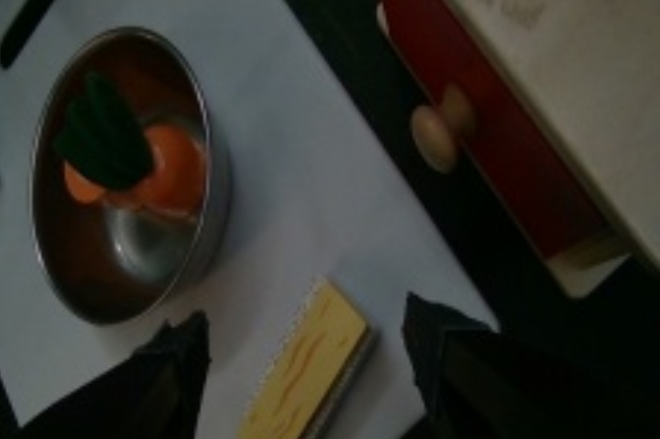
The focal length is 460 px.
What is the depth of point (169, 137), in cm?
24.2
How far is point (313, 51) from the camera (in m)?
0.266
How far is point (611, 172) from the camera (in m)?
0.115
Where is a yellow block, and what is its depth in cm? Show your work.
Location: (310, 375)
Endpoints: (272, 365), (328, 398)
Apparent size = sqrt((328 - 272)^2 + (398 - 365)^2) = 65 px
Physical size: about 3.0 cm
Distance = focal length * physical size / apparent size = 460 * 3.0 / 65 = 21.2 cm
